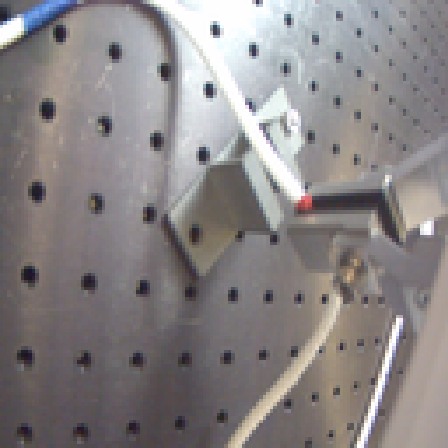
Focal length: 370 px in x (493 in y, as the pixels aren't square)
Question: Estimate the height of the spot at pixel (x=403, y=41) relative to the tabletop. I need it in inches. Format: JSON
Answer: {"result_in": 0.0}

